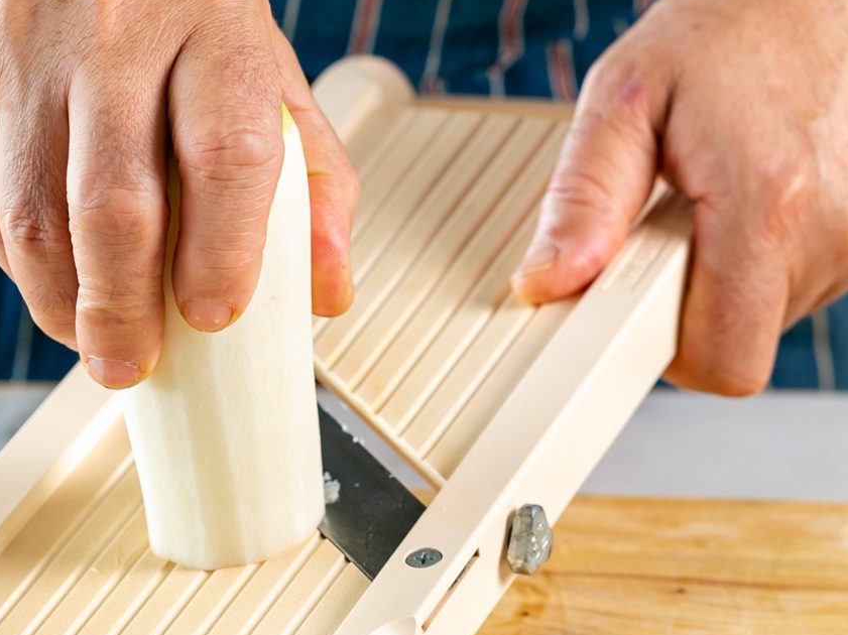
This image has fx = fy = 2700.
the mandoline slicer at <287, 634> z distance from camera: 62 centimetres
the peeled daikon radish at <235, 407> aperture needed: 5 centimetres
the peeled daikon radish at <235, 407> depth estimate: 63 centimetres
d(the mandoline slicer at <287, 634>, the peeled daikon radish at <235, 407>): 5 centimetres
